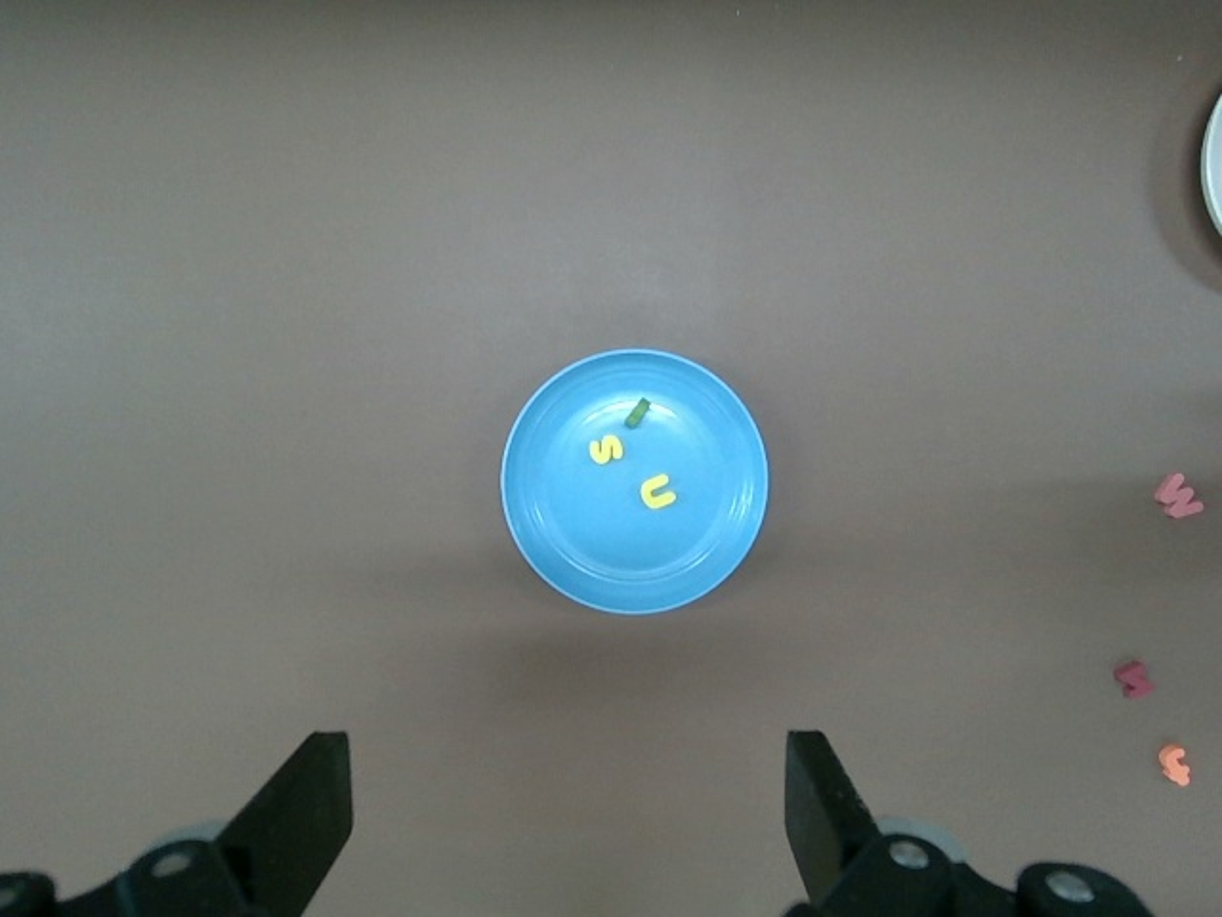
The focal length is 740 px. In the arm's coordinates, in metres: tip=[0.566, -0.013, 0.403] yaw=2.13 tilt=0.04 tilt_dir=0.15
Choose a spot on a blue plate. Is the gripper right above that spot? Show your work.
Blue plate: pixel (554, 533)
Going straight down, the gripper lands at: (611, 484)
Gap right in the image ≈ -0.044 m
Gap up in the image ≈ -0.036 m
Image right, in the arm's axes = (cos(yaw), sin(yaw)) = (cos(2.13), sin(2.13)) = (-0.531, 0.848)
Image up, in the arm's axes = (-sin(yaw), cos(yaw)) = (-0.848, -0.531)
Move = gap right × image right + gap up × image up = -0.044 × (-0.531, 0.848) + (-0.036) × (-0.848, -0.531) = (0.054, -0.018) m
New position = tip + move = (0.566, -0.013) + (0.054, -0.018) = (0.620, -0.031) m
Length of the move = √(0.054² + (-0.018)²) = 0.057 m
Lined up (within 0.02 m)? 0.057 ≥ 0.02, so no
